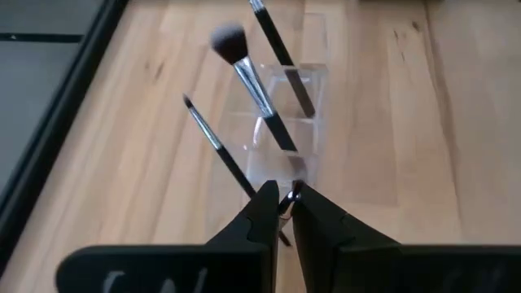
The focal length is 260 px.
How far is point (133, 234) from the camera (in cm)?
23.0
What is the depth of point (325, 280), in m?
0.07
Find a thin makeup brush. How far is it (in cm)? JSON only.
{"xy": [263, 16], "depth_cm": 21.6}
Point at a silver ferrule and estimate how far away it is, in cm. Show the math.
Pixel: (245, 68)
Edge pixels: (240, 59), (269, 116)
Span in pixels = sqrt((269 - 240)^2 + (116 - 59)^2) = 64 px
Physical span ≈ 4.4 cm
Depth = focal length * physical span / span in pixels = 260 * 4.4 / 64 = 17.9 cm
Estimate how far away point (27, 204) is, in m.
0.25
